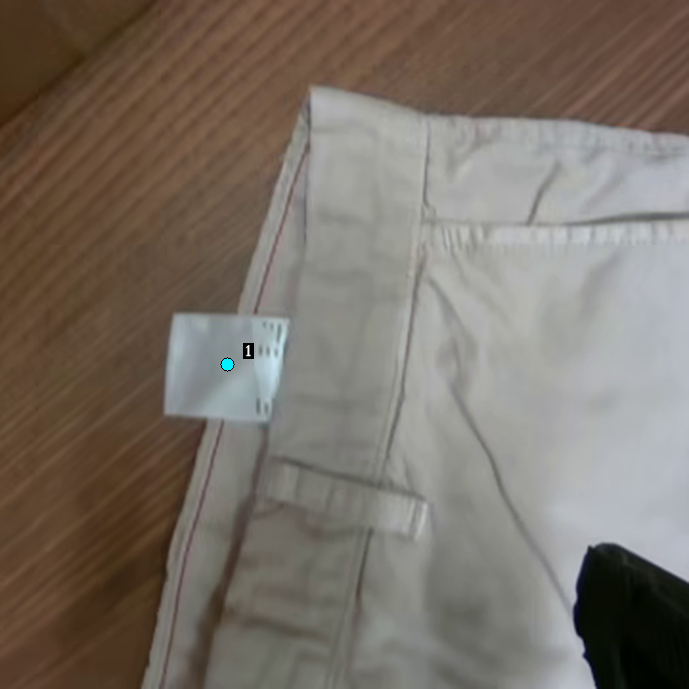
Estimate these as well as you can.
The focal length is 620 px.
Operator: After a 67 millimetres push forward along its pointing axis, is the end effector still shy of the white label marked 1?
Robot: Yes
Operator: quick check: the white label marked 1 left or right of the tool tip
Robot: Left
